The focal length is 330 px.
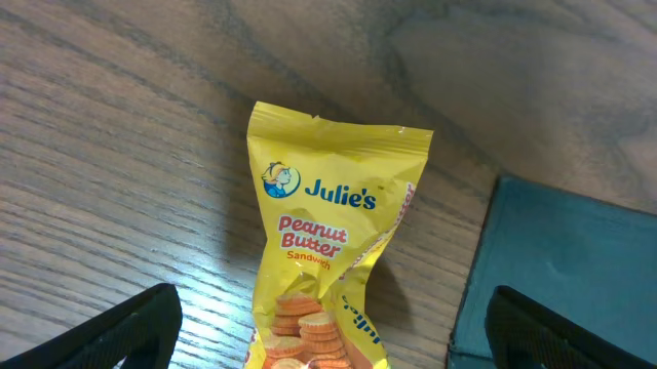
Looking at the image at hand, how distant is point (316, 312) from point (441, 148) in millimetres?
85

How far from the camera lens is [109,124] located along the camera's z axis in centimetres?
13.1

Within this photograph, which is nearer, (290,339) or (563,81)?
(290,339)

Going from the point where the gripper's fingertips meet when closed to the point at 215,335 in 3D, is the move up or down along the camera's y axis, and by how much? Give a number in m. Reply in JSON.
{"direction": "down", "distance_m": 0.030}

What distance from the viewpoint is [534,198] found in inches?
5.76

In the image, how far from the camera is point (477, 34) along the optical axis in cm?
14.0

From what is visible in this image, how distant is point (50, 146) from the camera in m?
0.129

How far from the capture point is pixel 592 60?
145 mm

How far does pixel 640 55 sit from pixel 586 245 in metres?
0.088

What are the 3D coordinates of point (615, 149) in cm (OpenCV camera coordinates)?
(12.8, -1.6, 14.9)

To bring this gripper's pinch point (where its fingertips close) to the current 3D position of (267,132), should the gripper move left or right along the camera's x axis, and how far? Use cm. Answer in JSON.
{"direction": "left", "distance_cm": 2.2}

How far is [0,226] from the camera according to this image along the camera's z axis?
13.0 centimetres

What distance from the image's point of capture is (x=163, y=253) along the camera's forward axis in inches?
5.32

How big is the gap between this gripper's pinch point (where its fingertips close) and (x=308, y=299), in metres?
0.010

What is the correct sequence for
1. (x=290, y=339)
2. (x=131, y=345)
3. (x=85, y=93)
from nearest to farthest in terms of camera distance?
(x=131, y=345) < (x=290, y=339) < (x=85, y=93)

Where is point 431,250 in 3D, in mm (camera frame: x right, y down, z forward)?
(44, 28, 145)

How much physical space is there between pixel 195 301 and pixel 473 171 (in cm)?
13.0

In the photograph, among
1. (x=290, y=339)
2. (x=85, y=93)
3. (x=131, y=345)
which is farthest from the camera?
(x=85, y=93)

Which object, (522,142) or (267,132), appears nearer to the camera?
(267,132)

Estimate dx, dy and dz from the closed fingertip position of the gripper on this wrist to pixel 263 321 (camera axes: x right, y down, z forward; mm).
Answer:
(-21, 10, 12)

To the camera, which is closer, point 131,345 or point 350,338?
point 131,345

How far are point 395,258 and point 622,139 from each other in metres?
0.116

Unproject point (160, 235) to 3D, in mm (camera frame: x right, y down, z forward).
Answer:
(-69, 20, 135)

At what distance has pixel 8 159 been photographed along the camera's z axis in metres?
0.129

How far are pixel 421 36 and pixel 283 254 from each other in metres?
0.104

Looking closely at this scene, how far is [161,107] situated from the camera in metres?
0.132

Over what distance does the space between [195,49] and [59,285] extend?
110 millimetres
